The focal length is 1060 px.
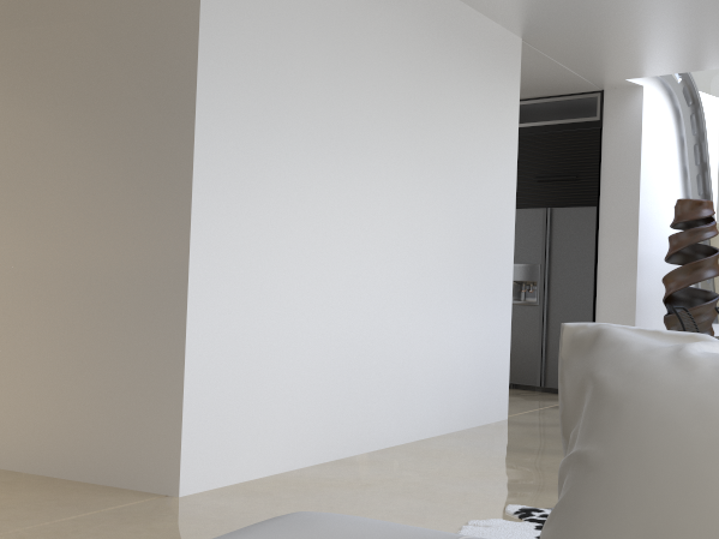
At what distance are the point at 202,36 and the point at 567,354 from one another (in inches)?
146

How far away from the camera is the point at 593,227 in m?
9.93

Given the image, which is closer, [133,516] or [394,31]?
[133,516]

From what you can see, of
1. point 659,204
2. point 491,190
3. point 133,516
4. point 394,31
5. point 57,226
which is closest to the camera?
point 133,516

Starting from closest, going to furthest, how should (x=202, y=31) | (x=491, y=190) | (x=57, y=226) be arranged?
(x=202, y=31) → (x=57, y=226) → (x=491, y=190)

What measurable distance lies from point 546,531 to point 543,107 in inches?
401

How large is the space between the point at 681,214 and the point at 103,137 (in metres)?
5.61

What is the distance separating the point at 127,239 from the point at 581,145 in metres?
6.14

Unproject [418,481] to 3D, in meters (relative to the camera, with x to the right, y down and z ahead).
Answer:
(0.29, 1.06, 5.28)

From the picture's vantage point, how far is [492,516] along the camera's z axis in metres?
4.51

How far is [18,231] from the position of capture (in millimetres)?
5285

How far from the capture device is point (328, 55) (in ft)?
18.7

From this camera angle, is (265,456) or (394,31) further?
(394,31)

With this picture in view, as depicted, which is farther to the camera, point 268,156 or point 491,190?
point 491,190

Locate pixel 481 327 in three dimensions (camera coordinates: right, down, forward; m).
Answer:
(0.87, 0.41, 7.56)

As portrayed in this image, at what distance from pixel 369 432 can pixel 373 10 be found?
244 centimetres

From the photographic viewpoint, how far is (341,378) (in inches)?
232

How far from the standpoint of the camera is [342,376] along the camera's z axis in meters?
5.91

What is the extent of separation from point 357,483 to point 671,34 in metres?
4.39

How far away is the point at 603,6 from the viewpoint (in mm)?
7071

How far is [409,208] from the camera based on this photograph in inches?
258

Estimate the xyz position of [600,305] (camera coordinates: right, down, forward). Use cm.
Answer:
(226, 34, 986)

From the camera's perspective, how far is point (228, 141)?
497 cm
